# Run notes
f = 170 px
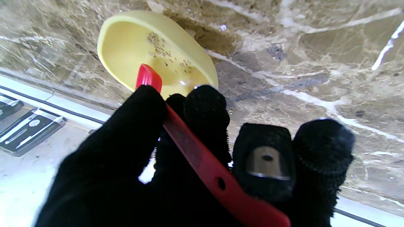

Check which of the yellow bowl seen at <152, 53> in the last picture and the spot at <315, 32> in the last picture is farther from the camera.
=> That's the yellow bowl seen at <152, 53> in the last picture.
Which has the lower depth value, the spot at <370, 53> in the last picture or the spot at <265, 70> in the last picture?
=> The spot at <370, 53> in the last picture.
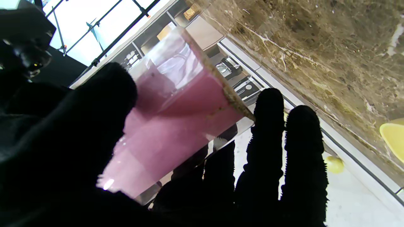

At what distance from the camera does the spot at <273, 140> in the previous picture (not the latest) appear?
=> It's 6.0 cm away.
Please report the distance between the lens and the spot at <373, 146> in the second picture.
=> Roughly 34.3 cm.
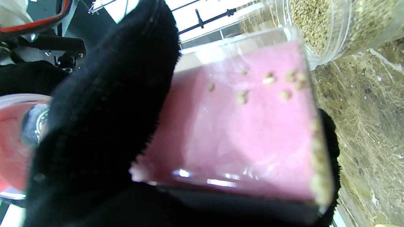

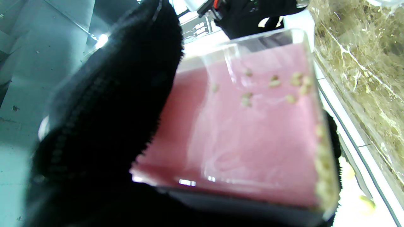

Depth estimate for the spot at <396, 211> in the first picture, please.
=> About 30.0 cm from the camera.
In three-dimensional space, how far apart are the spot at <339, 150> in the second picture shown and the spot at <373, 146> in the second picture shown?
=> approx 8.5 cm
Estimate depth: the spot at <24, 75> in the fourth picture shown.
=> Roughly 169.4 cm.
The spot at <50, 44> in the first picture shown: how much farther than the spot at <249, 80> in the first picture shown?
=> About 6.7 cm further away.
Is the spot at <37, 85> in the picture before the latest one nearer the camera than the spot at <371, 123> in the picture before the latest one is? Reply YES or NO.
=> YES
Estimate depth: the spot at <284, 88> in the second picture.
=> 51.3 cm or so.
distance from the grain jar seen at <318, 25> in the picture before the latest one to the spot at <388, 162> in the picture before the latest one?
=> About 20.7 cm.
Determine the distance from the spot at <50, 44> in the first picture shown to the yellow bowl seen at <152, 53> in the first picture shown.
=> I'd say 18.7 cm.
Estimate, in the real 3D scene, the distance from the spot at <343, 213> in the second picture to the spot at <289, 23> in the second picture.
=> About 39.4 cm.
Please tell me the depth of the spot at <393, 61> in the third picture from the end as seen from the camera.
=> It's 18.2 cm away.
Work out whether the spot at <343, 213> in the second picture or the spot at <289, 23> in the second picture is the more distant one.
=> It would be the spot at <343, 213> in the second picture.
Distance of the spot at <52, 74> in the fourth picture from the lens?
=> Roughly 185.8 cm from the viewpoint.
